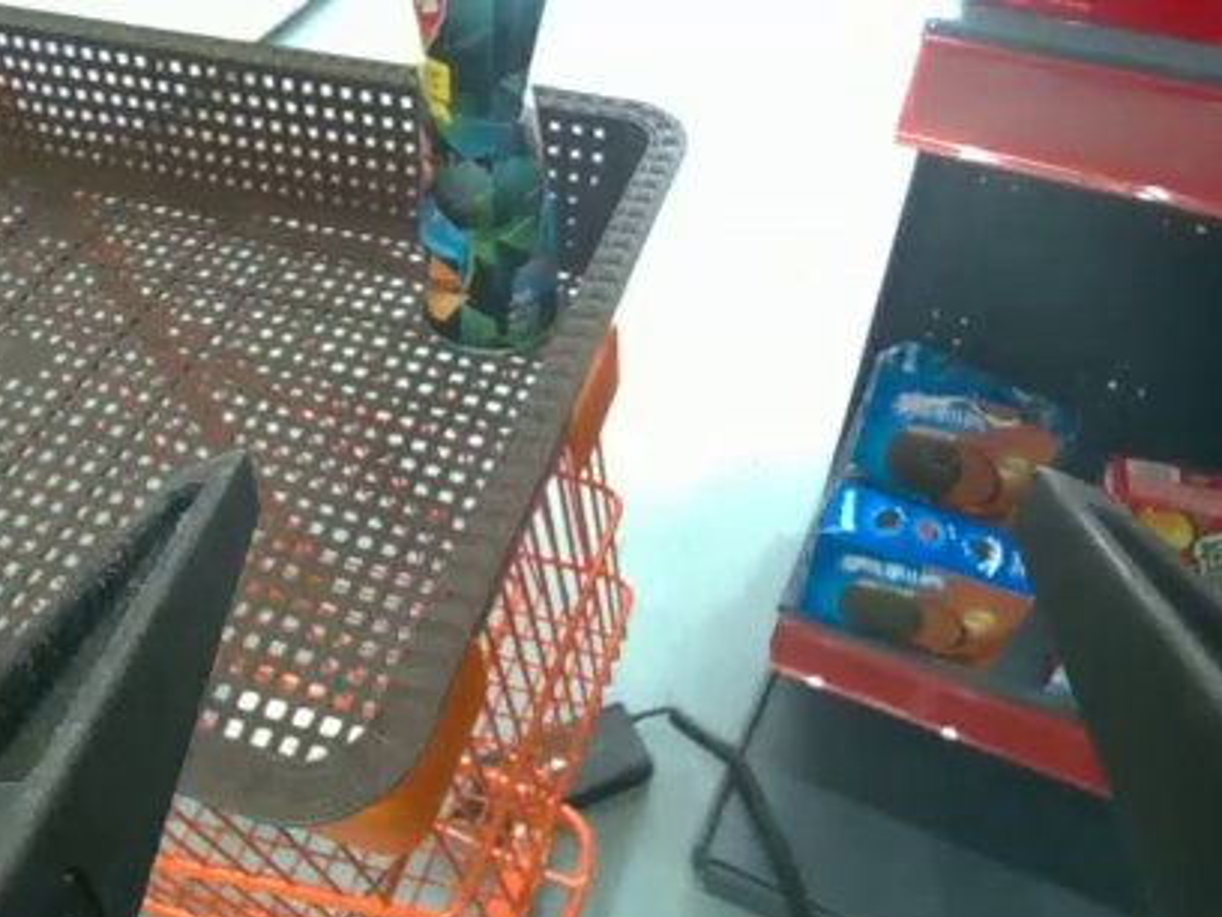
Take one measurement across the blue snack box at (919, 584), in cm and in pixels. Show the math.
Actual span ≈ 9.3 cm
Edge pixels: (900, 645), (942, 513)
Span in the image = √((942 - 900)² + (645 - 513)²) = 139 px
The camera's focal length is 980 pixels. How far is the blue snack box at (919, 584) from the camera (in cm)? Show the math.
Distance from the camera = focal length · actual span / span in the image = 980 · 9.3 / 139 = 65.6 cm
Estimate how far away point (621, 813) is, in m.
1.07
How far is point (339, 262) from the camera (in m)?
0.48
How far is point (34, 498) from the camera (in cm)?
39.6
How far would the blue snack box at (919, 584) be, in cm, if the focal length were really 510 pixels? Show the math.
Distance from the camera = focal length · actual span / span in the image = 510 · 9.3 / 139 = 34.1 cm
